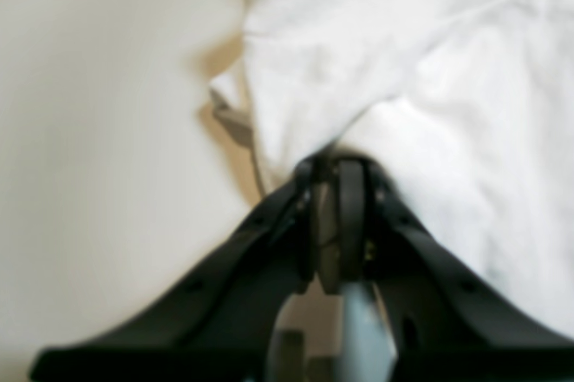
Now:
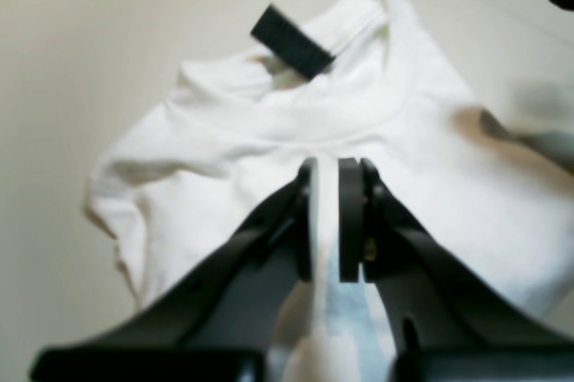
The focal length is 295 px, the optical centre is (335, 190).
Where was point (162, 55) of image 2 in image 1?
out of view
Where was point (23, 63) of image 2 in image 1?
out of view
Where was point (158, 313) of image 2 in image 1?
on the gripper
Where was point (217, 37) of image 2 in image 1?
out of view
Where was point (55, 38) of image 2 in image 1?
out of view
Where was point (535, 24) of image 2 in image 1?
out of view
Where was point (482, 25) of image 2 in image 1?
out of view
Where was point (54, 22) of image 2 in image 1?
out of view
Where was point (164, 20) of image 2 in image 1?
out of view
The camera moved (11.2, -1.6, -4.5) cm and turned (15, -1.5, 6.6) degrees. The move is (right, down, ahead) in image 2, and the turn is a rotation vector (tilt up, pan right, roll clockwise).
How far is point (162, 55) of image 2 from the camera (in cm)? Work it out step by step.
Same point in image 1: out of view, so can't triangulate
Estimated depth ≈ 21.4 cm
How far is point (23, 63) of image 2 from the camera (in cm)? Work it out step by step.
Same point in image 1: out of view, so can't triangulate
Estimated depth ≈ 20.5 cm
